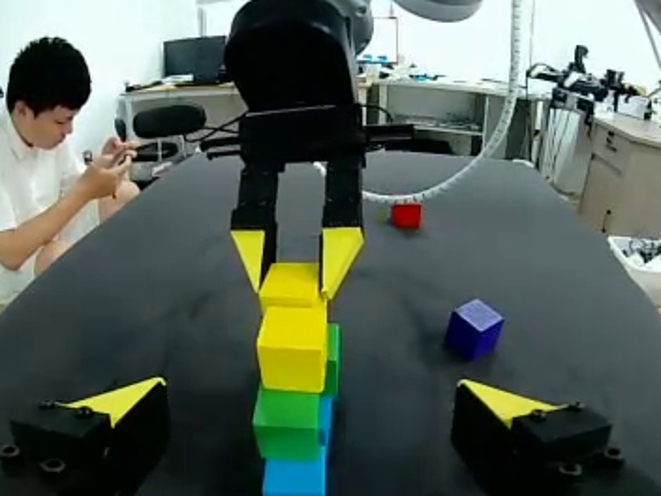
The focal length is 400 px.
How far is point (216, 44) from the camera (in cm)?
281.5
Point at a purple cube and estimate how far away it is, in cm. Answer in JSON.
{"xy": [476, 325], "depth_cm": 26.5}
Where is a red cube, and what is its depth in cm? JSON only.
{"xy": [406, 215], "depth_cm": 46.7}
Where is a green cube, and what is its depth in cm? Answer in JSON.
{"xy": [284, 416], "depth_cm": 17.4}
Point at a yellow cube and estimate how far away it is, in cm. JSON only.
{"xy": [293, 341], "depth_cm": 17.8}
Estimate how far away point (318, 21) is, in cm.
19.0
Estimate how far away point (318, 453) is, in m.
0.176
